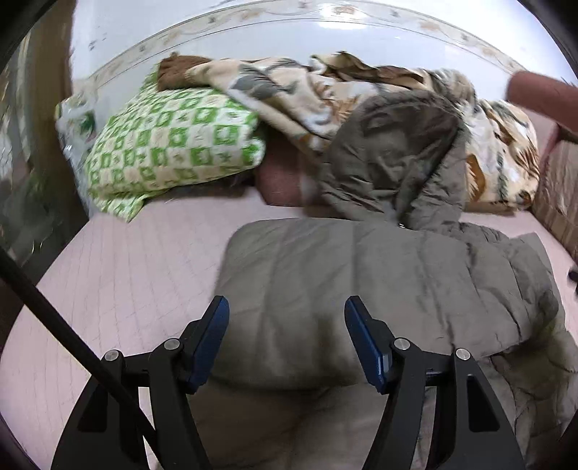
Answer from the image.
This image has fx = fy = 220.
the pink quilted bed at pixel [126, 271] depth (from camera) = 296 millimetres
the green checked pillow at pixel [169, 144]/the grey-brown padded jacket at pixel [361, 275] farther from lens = the green checked pillow
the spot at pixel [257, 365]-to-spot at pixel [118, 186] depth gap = 259 millimetres
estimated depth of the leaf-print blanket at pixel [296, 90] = 376 millimetres
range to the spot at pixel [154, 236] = 367 millimetres
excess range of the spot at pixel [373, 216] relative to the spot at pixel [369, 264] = 125 millimetres
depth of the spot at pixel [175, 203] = 446 millimetres
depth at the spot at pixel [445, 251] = 199 millimetres
